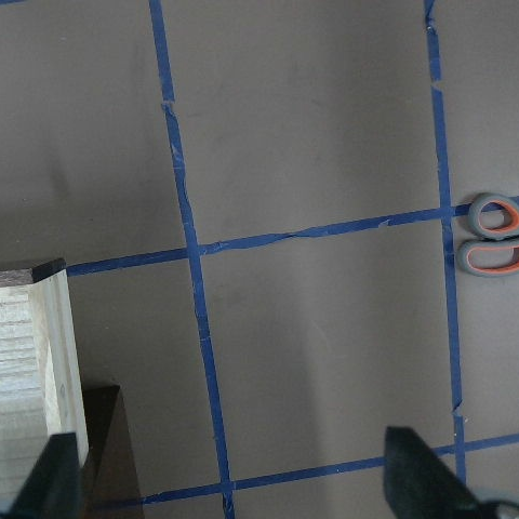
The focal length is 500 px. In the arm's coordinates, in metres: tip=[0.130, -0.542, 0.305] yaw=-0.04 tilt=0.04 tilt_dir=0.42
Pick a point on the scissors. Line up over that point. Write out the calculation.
Scissors: pixel (514, 237)
Where the gripper would land: (191, 290)
Error right in the picture ≈ 0.307 m
Error up in the picture ≈ 0.043 m
Picture right, in the arm's axes = (cos(yaw), sin(yaw)) = (cos(-0.04), sin(-0.04)) = (0.999, -0.040)
Picture up, in the arm's axes = (-sin(yaw), cos(yaw)) = (0.040, 0.999)
Move = error right × picture right + error up × picture up = 0.307 × (0.999, -0.040) + 0.043 × (0.040, 0.999) = (0.308, 0.031) m
Goal = tip + move = (0.130, -0.542) + (0.308, 0.031) = (0.438, -0.511) m
Distance to move = √(0.308² + 0.031²) = 0.310 m
Lined up before the move (within 0.02 m)? 0.310 ≥ 0.02, so no
